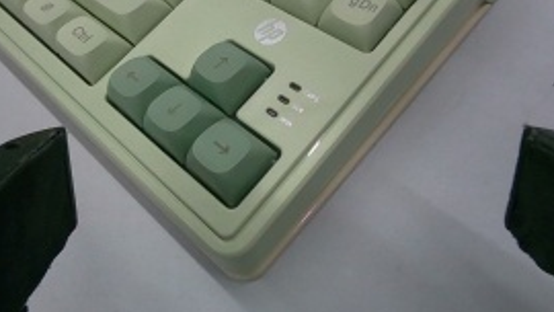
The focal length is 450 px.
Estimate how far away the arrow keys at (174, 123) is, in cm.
12.5
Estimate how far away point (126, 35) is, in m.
0.15
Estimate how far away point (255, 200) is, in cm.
11.1
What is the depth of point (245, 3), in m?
0.14
